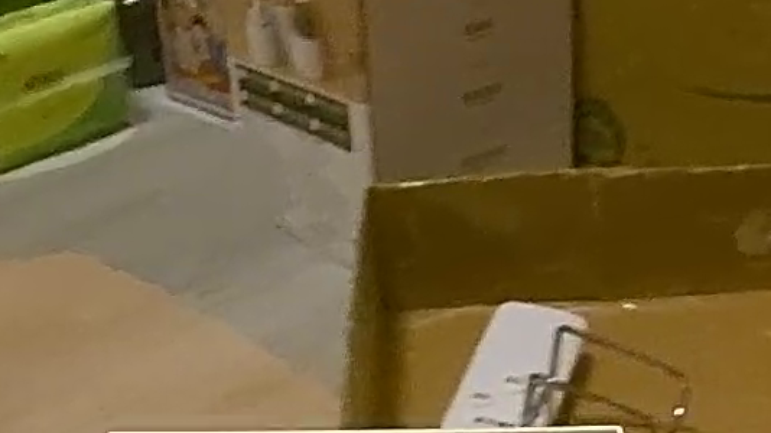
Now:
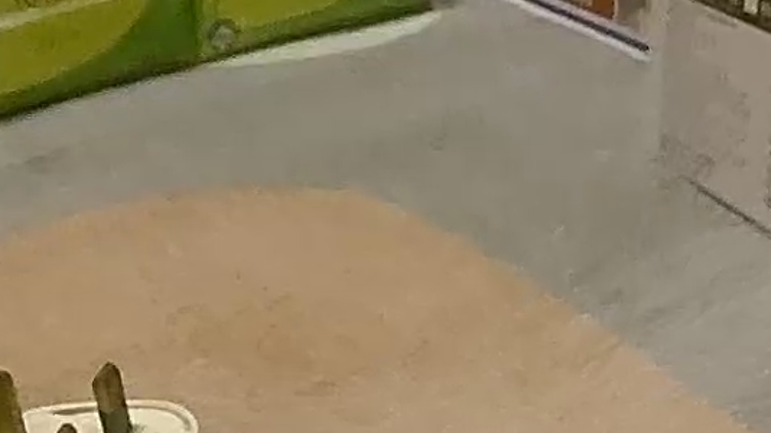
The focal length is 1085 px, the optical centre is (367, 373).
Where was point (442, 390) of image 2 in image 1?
[100, 352]
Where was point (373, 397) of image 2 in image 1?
[63, 360]
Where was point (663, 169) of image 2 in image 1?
[257, 216]
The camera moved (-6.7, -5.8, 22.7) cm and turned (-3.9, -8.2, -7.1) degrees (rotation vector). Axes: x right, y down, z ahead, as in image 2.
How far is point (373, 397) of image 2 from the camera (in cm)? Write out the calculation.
Same point in image 1: (63, 360)
Lens distortion: too large to triangulate
Depth by eye ~ 27.2 cm
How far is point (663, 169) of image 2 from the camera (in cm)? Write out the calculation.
Same point in image 1: (257, 216)
Lens distortion: too large to triangulate
Depth by eye ~ 37.0 cm
